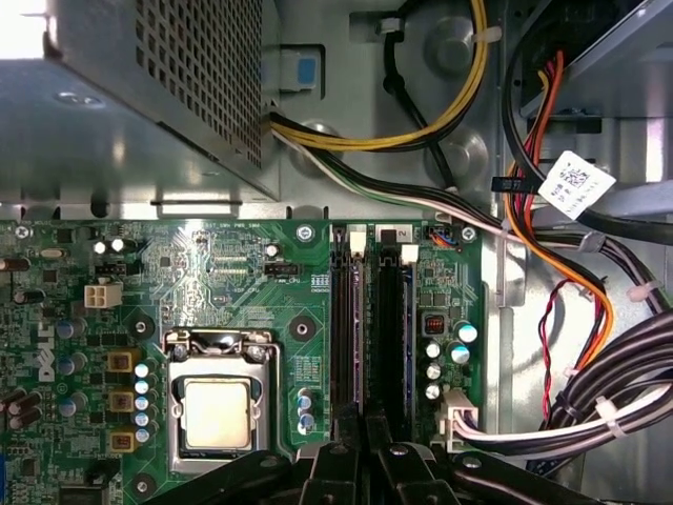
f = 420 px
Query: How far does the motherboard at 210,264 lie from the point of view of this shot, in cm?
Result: Its depth is about 19.0 centimetres.
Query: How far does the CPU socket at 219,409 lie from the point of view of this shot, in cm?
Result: Its depth is about 18.5 centimetres.
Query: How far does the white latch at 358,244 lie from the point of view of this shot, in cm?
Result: Its depth is about 16.9 centimetres.
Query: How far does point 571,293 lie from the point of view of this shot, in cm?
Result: Its depth is about 19.9 centimetres.
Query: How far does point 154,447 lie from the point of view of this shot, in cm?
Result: Its depth is about 19.1 centimetres.
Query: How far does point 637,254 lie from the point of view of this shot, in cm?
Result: Its depth is about 20.0 centimetres.
